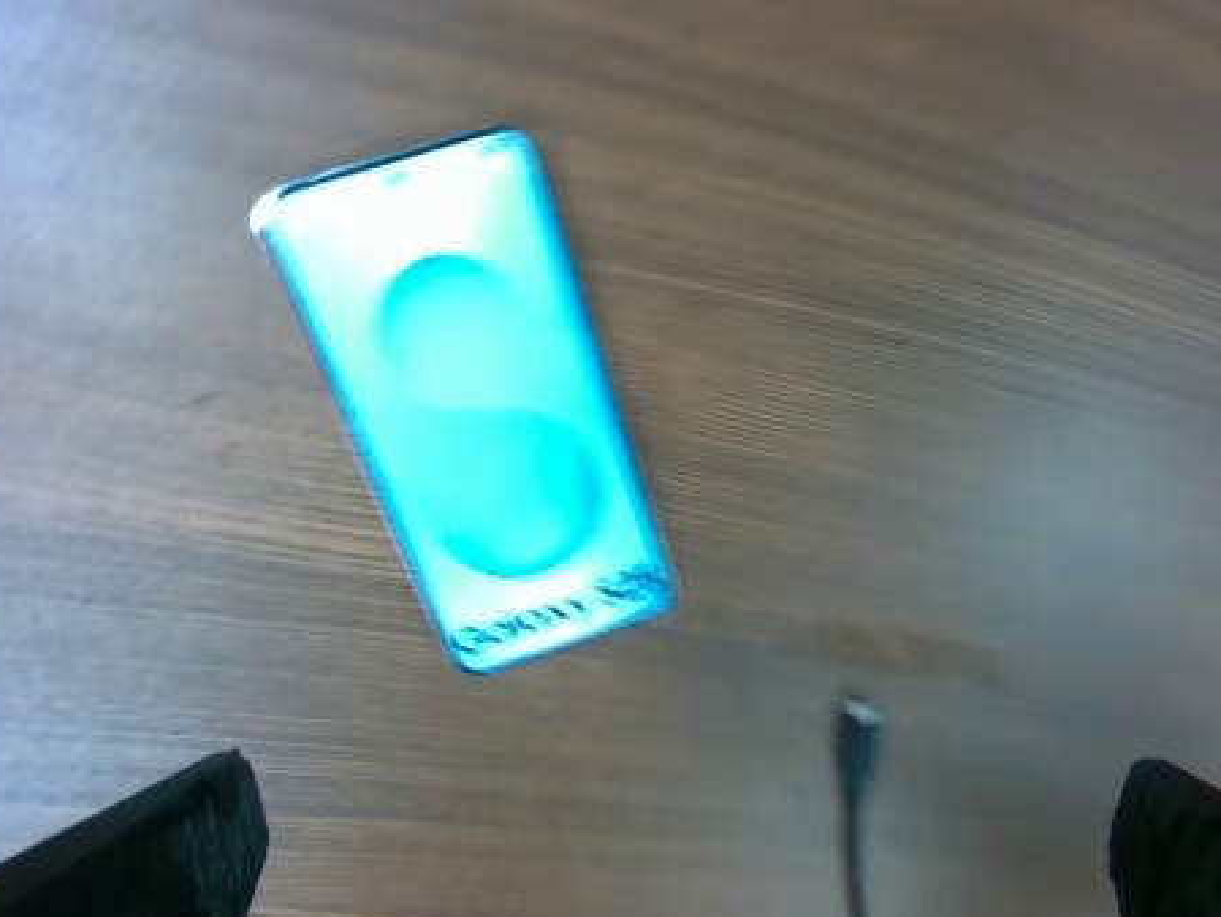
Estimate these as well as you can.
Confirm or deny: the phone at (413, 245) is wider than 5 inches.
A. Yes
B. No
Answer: B
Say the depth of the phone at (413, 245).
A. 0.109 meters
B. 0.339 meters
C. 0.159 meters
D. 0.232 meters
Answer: D
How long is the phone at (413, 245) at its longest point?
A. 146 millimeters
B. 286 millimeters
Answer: A
